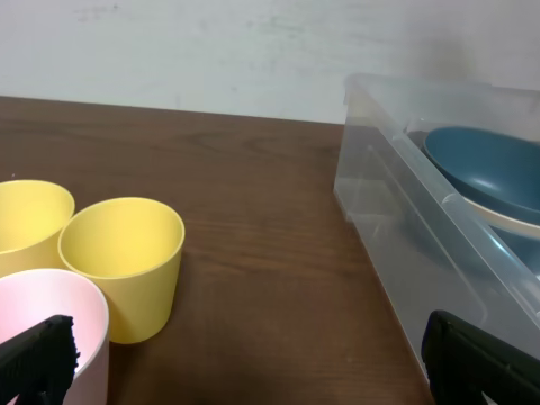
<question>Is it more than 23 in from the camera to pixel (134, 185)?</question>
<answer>No</answer>
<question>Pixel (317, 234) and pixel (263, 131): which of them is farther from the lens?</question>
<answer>pixel (263, 131)</answer>
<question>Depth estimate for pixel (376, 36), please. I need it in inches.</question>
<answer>21.9</answer>
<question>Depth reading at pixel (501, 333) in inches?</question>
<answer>7.5</answer>
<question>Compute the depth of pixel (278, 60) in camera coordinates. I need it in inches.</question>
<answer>22.1</answer>
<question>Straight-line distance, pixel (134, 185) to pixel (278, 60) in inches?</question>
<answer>11.8</answer>
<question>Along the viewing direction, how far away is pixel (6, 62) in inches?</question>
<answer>20.5</answer>
